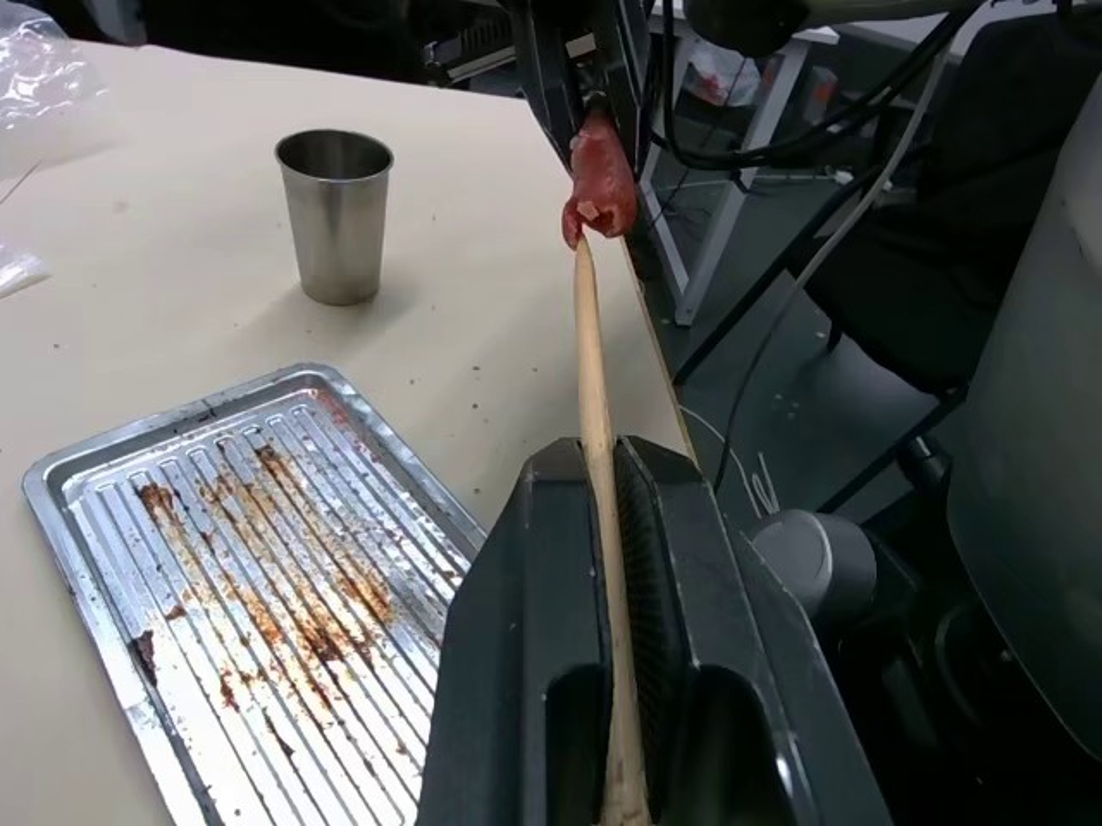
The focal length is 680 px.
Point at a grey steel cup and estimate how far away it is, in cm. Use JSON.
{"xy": [333, 215], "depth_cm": 35.6}
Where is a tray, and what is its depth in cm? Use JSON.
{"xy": [209, 568], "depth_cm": 25.2}
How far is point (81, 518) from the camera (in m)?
0.260
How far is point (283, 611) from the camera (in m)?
0.244
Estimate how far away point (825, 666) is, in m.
0.061
